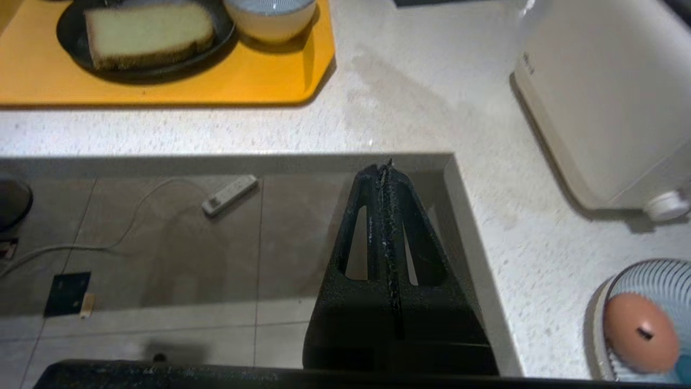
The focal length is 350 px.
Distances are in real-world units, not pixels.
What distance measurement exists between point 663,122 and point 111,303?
1.266 metres

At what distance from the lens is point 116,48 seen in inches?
14.71

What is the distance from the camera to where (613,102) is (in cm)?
29.7

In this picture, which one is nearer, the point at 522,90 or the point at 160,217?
the point at 522,90

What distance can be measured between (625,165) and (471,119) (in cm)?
16.3

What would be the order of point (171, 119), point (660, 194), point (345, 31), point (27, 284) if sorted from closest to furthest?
point (660, 194)
point (171, 119)
point (345, 31)
point (27, 284)

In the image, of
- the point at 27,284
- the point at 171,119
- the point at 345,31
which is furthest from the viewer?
the point at 27,284

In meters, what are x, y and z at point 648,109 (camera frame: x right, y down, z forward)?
(0.234, -0.065, 0.268)

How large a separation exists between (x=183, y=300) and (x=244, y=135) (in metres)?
0.876

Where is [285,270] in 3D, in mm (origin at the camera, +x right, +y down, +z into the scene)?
(-193, 248, 1135)

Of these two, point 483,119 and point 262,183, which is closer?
point 483,119

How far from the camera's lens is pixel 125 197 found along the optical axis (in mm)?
1222

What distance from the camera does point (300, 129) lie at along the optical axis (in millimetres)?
381

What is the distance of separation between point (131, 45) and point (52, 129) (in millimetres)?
120

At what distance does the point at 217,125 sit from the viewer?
37.3 cm

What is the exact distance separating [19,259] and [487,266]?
1377 millimetres

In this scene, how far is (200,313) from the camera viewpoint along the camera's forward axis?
1.043 meters

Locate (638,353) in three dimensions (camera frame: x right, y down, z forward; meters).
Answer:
(0.212, 0.115, 0.250)

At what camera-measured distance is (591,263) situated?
327mm

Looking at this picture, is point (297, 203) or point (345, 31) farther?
point (297, 203)

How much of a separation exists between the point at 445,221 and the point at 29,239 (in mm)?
1320

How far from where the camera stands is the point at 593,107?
31.7cm

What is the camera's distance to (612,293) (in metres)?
0.284
